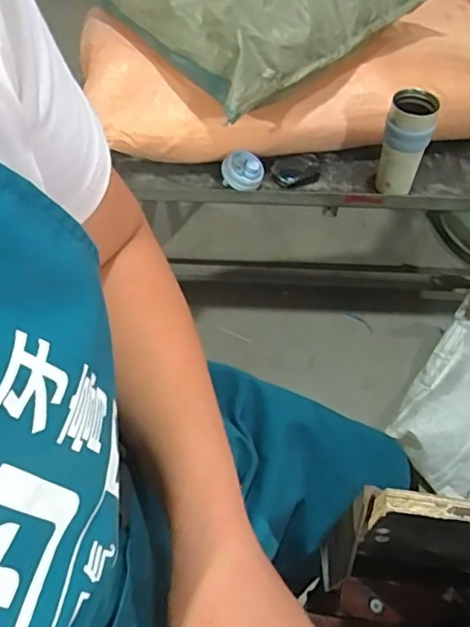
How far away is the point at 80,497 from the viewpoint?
0.663 ft

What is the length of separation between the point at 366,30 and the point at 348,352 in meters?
0.717

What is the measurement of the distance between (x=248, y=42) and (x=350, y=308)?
703 mm

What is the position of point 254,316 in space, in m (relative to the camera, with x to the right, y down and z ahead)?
(0.053, 0.006, 1.424)

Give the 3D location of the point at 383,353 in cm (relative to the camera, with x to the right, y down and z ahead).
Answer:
(36.6, 9.8, 134.6)

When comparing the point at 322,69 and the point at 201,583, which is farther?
the point at 322,69

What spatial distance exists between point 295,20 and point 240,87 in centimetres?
16.0

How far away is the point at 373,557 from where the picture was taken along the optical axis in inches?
15.93

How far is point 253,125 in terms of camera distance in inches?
42.96

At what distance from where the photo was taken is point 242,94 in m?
0.938

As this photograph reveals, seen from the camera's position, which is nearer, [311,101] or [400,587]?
[400,587]

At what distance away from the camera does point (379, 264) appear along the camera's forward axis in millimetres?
1474

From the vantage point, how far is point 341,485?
49.3 centimetres

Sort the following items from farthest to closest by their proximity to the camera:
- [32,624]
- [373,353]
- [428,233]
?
[428,233]
[373,353]
[32,624]

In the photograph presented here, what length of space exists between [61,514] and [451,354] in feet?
3.904

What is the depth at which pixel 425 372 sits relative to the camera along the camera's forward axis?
49.00 inches

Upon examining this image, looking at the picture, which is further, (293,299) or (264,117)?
(293,299)

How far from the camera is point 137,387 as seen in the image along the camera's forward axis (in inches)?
12.00

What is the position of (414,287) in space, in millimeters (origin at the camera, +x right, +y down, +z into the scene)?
(433, -62, 1315)

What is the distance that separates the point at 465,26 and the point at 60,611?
134.4 centimetres

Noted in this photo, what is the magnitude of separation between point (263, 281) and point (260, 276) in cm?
1.5

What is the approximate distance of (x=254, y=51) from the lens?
950 millimetres

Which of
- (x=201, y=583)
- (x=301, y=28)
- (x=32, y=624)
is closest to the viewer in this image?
(x=32, y=624)
